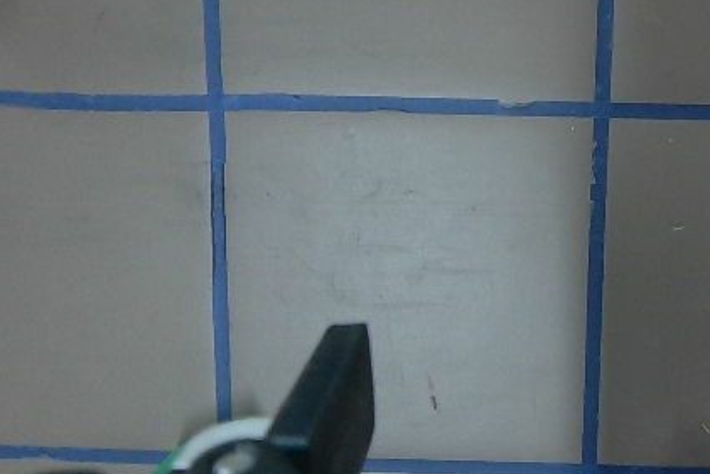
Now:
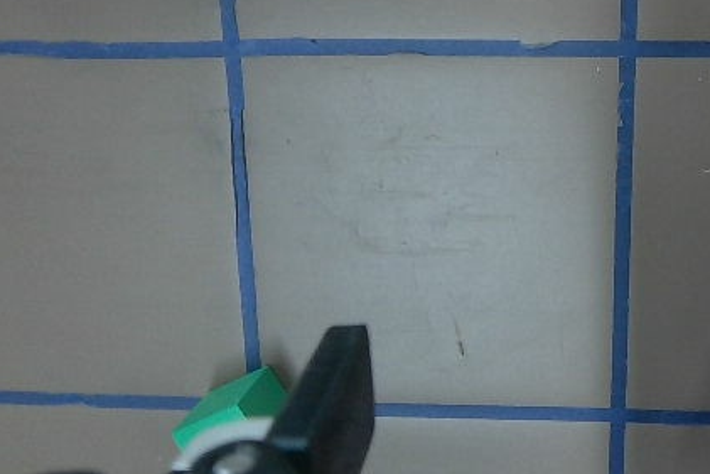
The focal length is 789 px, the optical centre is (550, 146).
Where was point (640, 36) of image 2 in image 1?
[613, 98]
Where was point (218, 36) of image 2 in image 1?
[202, 90]
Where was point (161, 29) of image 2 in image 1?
[146, 83]
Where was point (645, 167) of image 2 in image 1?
[617, 224]
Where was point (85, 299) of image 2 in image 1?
[55, 350]
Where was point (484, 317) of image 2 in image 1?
[458, 371]
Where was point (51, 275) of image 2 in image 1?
[22, 326]
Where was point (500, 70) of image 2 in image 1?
[478, 128]
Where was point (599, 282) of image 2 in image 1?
[572, 337]
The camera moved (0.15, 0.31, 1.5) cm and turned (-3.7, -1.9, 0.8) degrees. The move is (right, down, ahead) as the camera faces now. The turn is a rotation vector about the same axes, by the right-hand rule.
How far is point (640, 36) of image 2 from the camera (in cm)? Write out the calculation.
Same point in image 1: (613, 98)
Lens distortion: small
Without the rotation = (613, 98) rotated by (3.7, 1.9, -0.8) degrees = (639, 45)
Disparity in y = 45 - 36 = 9 px, too small to triangulate
Depth by eye: about 46.0 cm
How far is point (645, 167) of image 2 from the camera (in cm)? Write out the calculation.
Same point in image 1: (617, 224)
Lens distortion: small
Without the rotation = (617, 224) rotated by (3.7, 1.9, -0.8) degrees = (644, 172)
Disparity in y = 172 - 167 = 5 px, too small to triangulate
Depth by eye: about 47.6 cm
